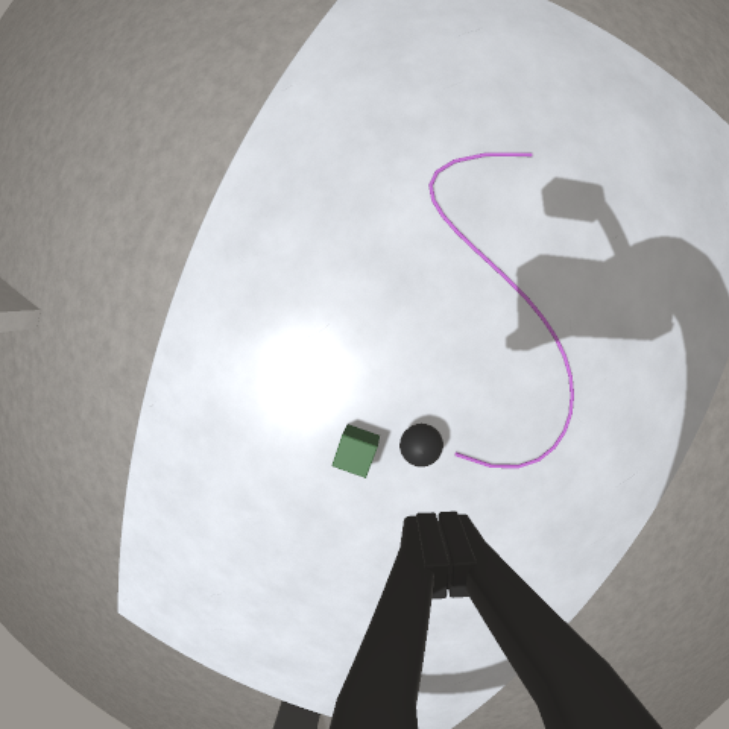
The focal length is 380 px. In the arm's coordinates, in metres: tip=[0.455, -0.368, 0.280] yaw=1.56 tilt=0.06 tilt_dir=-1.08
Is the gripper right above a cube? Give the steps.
Cube: at (356, 451)
Spot straight below the gripper: (417, 391)
Offset right in the picture ~ -0.054 m
Offset up in the picture ~ -0.048 m
Picture right, in the arm's axes = (cos(yaw), sin(yaw)) = (cos(1.56), sin(1.56)) = (0.011, 1.000)
Picture up, in the arm's axes = (-sin(yaw), cos(yaw)) = (-1.000, 0.011)
Move = offset right * picture right + offset up * picture up = -0.054 * (0.011, 1.000) + (-0.048) * (-1.000, 0.011) = (0.047, -0.055) m
Target = tip + move = (0.455, -0.368) + (0.047, -0.055) = (0.502, -0.423) m
Distance to move = sqrt(0.047**2 + (-0.055)**2) = 0.072 m
Lined up (within 0.02 m)? 0.072 >= 0.02, so no
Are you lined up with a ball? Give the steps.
Ball: at (421, 445)
Spot straight below the gripper: (417, 391)
Offset right in the picture ~ 0.002 m
Offset up in the picture ~ -0.039 m
Picture right, in the arm's axes = (cos(yaw), sin(yaw)) = (cos(1.56), sin(1.56)) = (0.011, 1.000)
Picture up, in the arm's axes = (-sin(yaw), cos(yaw)) = (-1.000, 0.011)
Move = offset right * picture right + offset up * picture up = 0.002 * (0.011, 1.000) + (-0.039) * (-1.000, 0.011) = (0.039, 0.002) m
Target = tip + move = (0.455, -0.368) + (0.039, 0.002) = (0.494, -0.366) m
Distance to move = sqrt(0.039**2 + 0.002**2) = 0.039 m
Lined up (within 0.02 m)? 0.039 >= 0.02, so no
